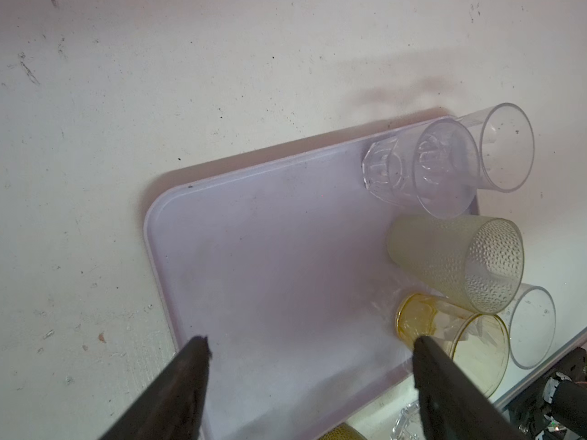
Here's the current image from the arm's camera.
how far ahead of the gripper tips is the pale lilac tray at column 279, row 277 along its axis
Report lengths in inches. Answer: 6.7 in.
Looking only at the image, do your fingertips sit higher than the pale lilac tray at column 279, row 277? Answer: No.
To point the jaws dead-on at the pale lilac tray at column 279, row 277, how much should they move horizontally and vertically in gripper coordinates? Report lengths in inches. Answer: 1.1 in to the left, then 4.9 in down.
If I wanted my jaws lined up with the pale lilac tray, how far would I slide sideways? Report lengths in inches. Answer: 1.1 in to the left.
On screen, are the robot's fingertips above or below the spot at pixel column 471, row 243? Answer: Below.
